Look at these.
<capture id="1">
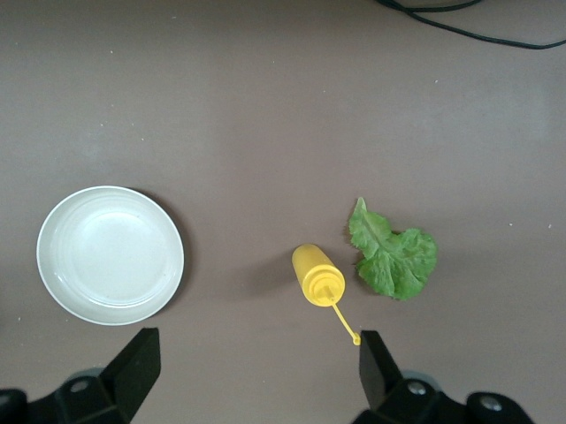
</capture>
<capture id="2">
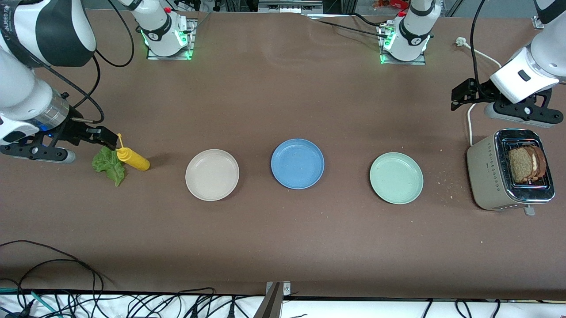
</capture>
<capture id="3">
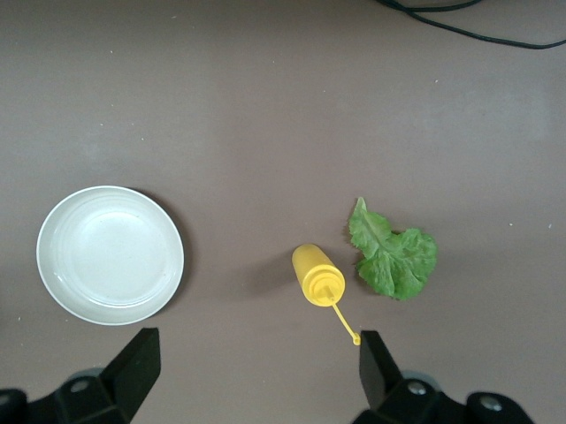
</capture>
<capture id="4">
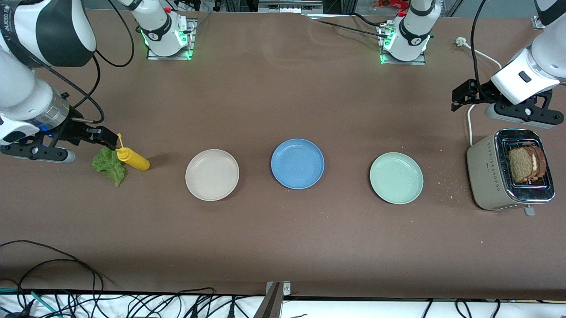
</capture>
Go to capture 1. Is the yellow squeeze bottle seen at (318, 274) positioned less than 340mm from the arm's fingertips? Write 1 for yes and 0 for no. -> 1
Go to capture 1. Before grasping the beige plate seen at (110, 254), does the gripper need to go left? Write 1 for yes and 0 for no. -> 1
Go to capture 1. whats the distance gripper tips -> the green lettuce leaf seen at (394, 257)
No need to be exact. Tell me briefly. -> roughly 386mm
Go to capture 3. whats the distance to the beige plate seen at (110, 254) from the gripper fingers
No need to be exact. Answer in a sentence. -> The beige plate seen at (110, 254) is 406mm away.
